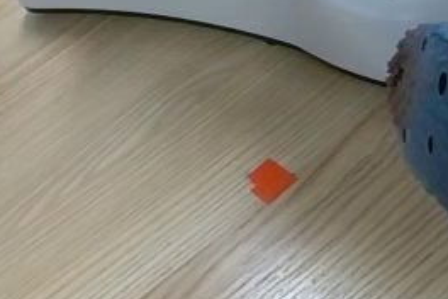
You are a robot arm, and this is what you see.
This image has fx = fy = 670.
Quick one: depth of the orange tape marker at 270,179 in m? 0.325
